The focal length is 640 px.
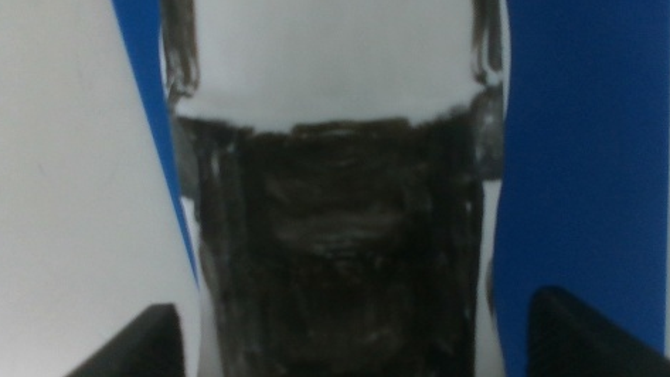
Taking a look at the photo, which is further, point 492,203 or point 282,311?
point 492,203

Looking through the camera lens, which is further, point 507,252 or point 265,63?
point 507,252

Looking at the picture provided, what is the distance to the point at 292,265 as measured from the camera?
83 mm

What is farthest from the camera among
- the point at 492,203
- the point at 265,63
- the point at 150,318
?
the point at 492,203

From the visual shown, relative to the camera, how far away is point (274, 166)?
0.082 metres

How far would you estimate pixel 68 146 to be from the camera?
12.0cm

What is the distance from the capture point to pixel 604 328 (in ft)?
0.325

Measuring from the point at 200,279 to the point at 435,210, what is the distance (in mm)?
33

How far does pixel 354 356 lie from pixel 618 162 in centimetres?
8.2

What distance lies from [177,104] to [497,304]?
0.095 metres

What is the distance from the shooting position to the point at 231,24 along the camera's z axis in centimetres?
8.0

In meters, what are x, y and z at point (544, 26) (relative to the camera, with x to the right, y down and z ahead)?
(0.041, -0.031, 0.124)

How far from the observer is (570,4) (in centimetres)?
12.2

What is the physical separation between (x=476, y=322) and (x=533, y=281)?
1.02 inches

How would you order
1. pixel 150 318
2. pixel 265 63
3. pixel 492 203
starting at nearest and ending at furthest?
pixel 265 63, pixel 150 318, pixel 492 203

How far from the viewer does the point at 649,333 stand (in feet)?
0.521

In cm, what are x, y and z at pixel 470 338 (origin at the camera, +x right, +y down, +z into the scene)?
(2.7, 2.9, 12.5)

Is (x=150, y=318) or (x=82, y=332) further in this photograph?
(x=82, y=332)

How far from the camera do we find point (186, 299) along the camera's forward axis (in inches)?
5.33

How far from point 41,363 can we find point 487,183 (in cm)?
10.2

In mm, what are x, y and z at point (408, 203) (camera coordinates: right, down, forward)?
(10, 2, 84)

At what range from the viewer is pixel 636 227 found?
0.475 ft

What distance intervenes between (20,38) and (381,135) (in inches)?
2.78
